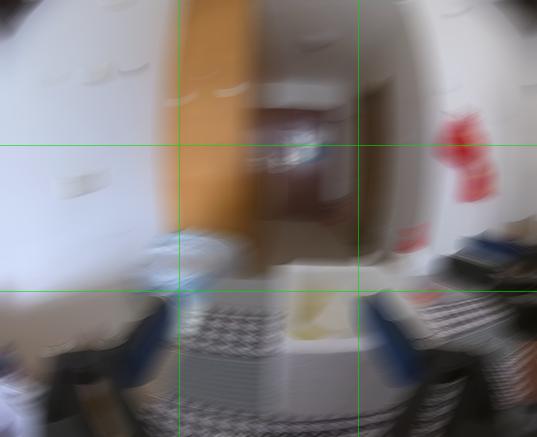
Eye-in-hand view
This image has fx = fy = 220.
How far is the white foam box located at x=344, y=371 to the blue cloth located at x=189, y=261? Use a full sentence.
The distance of the white foam box located at x=344, y=371 from the blue cloth located at x=189, y=261 is about 1.15 m.
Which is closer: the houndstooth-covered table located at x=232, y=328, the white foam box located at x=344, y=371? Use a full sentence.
Of the houndstooth-covered table located at x=232, y=328 and the white foam box located at x=344, y=371, nearest the camera position is the white foam box.
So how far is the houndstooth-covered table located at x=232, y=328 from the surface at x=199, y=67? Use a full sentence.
The distance from the houndstooth-covered table located at x=232, y=328 to the surface at x=199, y=67 is 1.56 m.
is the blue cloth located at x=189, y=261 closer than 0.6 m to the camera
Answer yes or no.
No.
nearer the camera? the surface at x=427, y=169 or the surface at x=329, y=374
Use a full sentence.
Between the surface at x=427, y=169 and the surface at x=329, y=374, the one closer to the camera is the surface at x=329, y=374.
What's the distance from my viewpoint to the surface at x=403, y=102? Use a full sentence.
Looking through the camera, the surface at x=403, y=102 is about 1.44 m away.
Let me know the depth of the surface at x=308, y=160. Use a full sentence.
The surface at x=308, y=160 appears at a camera distance of 3.75 m.
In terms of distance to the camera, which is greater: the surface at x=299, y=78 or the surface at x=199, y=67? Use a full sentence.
Ranking the surface at x=299, y=78 and the surface at x=199, y=67 by depth, the farther comes out as the surface at x=299, y=78.
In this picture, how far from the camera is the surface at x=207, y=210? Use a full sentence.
The surface at x=207, y=210 is at a depth of 1.48 m.
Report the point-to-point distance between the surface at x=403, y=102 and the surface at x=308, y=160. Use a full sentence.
Between the surface at x=403, y=102 and the surface at x=308, y=160, the distance is 2.36 m.
